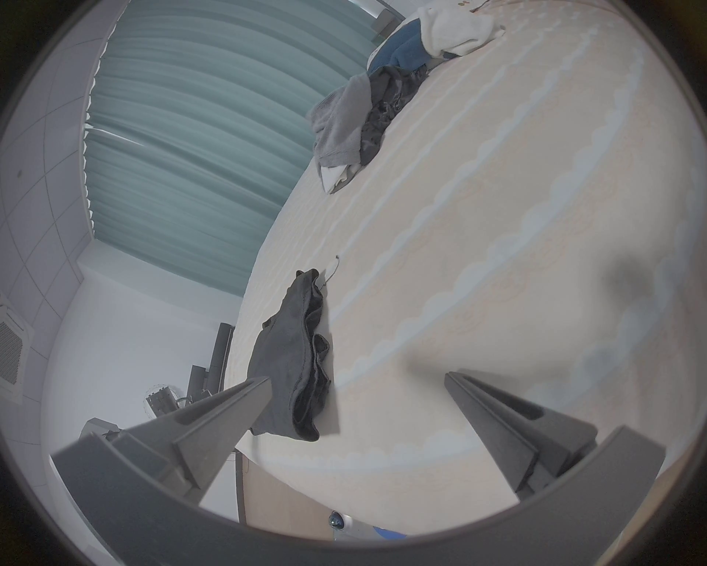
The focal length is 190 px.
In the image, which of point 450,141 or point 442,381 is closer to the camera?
point 442,381

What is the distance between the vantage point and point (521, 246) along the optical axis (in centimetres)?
8.4

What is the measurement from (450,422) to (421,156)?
0.244 metres

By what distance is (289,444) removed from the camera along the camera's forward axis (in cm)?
19.7

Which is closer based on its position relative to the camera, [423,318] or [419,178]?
[423,318]

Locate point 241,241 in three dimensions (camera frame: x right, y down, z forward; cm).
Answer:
(-120.3, -45.4, 185.8)

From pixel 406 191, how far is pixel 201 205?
2093 mm

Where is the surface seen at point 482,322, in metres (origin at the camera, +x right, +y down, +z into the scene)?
(0.071, 0.021, 0.091)

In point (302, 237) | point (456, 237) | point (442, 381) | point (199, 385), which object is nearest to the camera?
point (442, 381)

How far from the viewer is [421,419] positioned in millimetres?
97

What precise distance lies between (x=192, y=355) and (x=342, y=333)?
292.1 centimetres

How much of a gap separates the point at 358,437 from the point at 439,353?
0.312ft

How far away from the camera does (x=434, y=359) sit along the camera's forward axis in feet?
0.352

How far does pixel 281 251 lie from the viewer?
0.643 m

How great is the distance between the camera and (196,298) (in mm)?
2113

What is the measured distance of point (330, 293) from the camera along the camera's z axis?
0.244 metres

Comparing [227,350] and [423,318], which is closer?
[423,318]

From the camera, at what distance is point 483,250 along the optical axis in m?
0.104

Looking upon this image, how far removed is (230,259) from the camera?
6.603ft

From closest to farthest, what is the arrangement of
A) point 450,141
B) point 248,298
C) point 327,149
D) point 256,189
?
point 450,141
point 327,149
point 248,298
point 256,189

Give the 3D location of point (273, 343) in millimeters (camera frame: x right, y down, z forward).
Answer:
(-121, 91, 268)

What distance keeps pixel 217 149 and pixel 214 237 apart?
94.7 centimetres

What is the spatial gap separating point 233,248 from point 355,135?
2.121m
